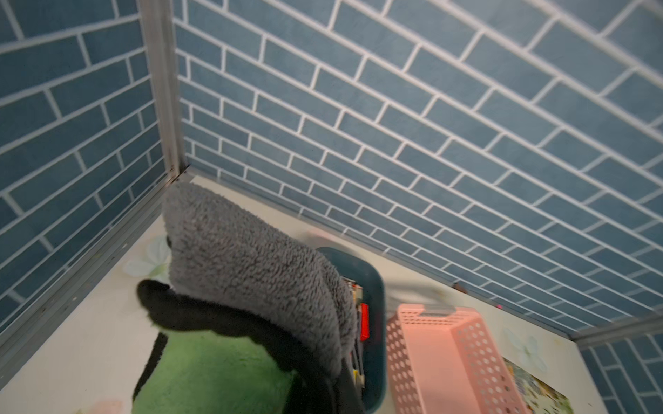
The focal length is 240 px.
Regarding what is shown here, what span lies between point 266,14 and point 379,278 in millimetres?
440

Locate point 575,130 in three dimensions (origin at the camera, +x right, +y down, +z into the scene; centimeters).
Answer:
(36.3, -10.7, 37.6)

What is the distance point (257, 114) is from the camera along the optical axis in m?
0.433

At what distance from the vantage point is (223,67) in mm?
387

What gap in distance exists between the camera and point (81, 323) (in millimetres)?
301

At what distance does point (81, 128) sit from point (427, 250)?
0.696m

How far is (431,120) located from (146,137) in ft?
1.750

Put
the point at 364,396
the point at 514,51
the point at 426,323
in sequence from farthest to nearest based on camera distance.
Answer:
the point at 426,323 → the point at 364,396 → the point at 514,51

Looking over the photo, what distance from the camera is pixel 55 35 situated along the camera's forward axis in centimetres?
27.8

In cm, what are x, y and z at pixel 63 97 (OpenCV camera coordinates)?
(-35.6, -13.7, 30.7)

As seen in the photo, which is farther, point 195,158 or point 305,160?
point 195,158

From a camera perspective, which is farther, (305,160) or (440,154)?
(305,160)

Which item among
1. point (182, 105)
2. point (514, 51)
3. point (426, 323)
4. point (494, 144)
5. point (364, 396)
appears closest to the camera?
point (514, 51)

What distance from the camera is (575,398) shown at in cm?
57.1

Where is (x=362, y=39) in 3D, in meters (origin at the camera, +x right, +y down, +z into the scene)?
(0.039, -0.206, 0.326)

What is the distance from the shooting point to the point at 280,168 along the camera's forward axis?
19.84 inches

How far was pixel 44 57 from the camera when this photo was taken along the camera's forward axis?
0.901 ft

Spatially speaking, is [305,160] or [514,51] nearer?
[514,51]

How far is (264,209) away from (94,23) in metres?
0.372

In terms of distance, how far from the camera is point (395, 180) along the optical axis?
47.3 cm

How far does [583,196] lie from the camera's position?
43.8 cm

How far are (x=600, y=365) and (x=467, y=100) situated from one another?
793 millimetres

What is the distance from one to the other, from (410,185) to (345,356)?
439mm
